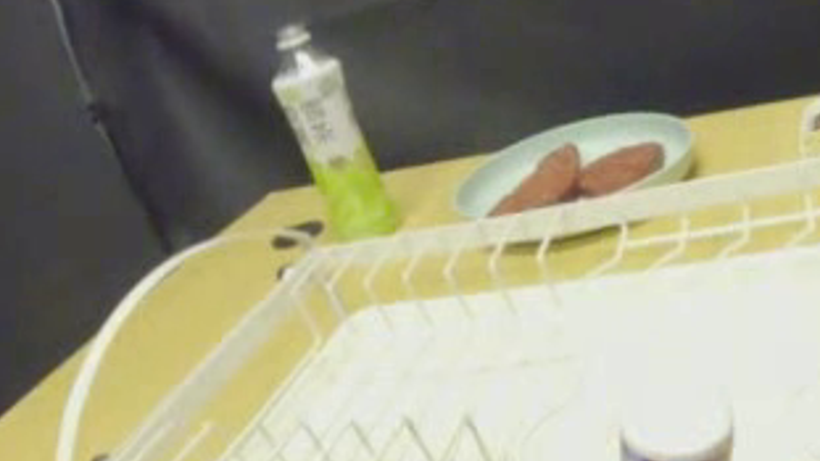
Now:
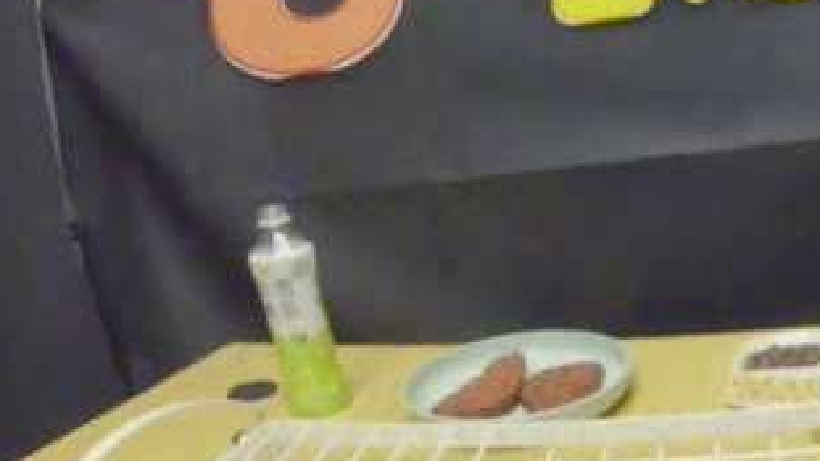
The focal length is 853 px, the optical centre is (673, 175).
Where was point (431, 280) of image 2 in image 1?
[468, 87]
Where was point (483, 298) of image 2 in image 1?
[526, 98]
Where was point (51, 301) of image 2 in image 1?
[81, 188]
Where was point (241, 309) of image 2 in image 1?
[276, 151]
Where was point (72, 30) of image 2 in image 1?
out of view
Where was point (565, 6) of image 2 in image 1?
out of view
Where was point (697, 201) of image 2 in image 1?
out of view
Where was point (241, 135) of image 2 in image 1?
out of view
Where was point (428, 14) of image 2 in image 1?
out of view
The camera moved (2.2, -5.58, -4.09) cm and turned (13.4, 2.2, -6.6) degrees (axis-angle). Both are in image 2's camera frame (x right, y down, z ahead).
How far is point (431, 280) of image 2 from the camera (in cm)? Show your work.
Same point in image 1: (468, 87)
Lens distortion: too large to triangulate
Depth ≈ 92.0 cm
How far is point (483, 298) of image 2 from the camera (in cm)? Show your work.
Same point in image 1: (526, 98)
Lens distortion: too large to triangulate
Depth ≈ 91.7 cm
